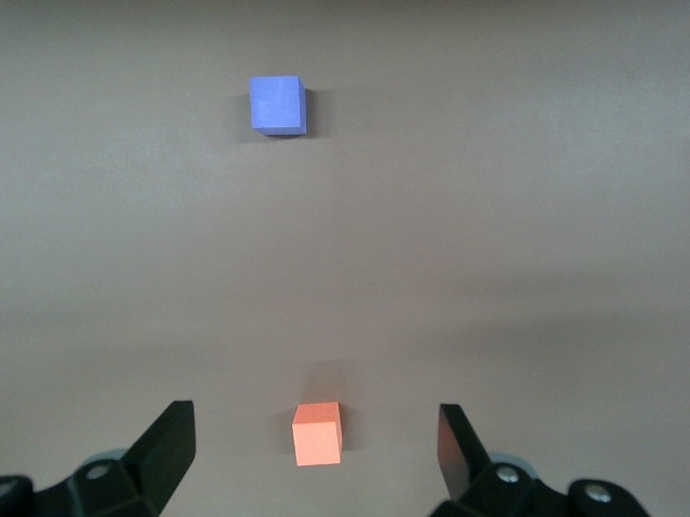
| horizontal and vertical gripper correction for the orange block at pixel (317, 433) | 1.1 in left; 8.9 in down |
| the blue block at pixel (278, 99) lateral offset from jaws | 2.7 in left |
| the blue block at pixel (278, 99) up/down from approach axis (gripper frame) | 8.4 in up |
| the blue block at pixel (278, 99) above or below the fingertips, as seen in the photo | above |
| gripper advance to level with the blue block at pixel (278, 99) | 14.5 in |
